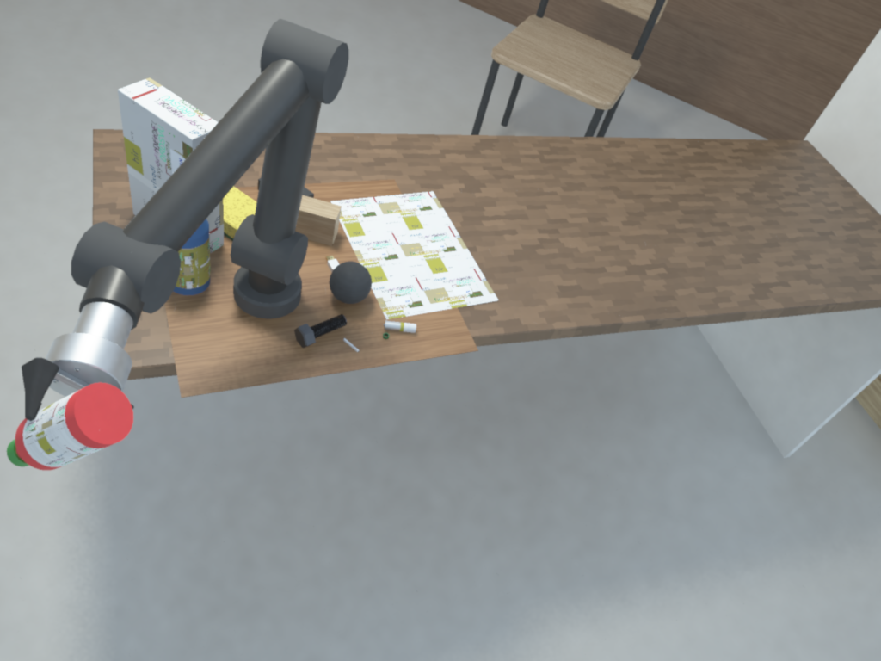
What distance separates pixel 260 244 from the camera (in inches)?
40.18

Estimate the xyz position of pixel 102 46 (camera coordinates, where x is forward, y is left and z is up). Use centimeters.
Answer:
(267.6, 126.4, 106.1)

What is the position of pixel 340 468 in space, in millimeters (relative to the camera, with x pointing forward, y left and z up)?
(1735, 243, -335)

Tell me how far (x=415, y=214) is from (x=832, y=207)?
1.048 m

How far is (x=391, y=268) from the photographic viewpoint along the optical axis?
4.053ft

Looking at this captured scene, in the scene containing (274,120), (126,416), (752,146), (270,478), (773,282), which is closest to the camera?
(126,416)

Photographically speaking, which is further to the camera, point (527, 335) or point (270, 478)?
point (270, 478)

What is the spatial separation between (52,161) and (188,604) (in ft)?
4.893

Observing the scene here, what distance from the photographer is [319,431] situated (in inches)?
70.47

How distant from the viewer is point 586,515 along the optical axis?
1798 millimetres

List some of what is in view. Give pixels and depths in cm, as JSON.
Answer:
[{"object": "ball", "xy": [350, 282], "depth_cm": 111.0}]

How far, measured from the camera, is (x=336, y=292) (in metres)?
1.121

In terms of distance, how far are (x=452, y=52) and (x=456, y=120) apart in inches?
21.83

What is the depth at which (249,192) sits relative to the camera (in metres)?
1.285

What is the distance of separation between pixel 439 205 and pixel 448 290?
0.229m

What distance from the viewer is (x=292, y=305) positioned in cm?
110.8

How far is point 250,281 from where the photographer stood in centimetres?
108.3

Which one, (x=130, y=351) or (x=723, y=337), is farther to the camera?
(x=723, y=337)
